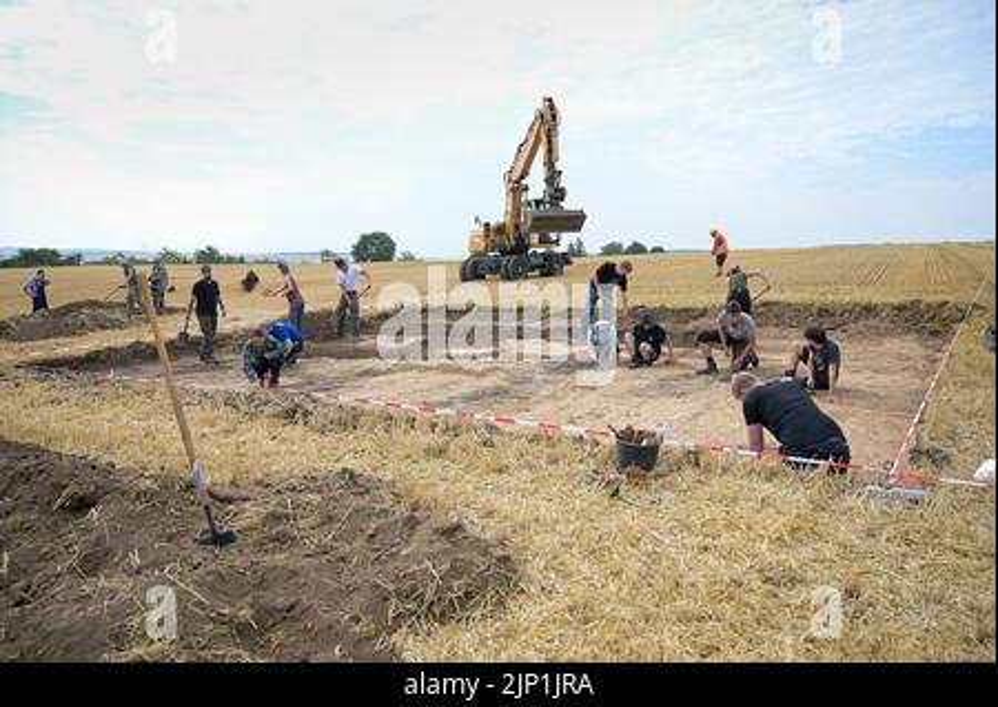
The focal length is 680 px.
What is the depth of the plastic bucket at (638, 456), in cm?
559.4
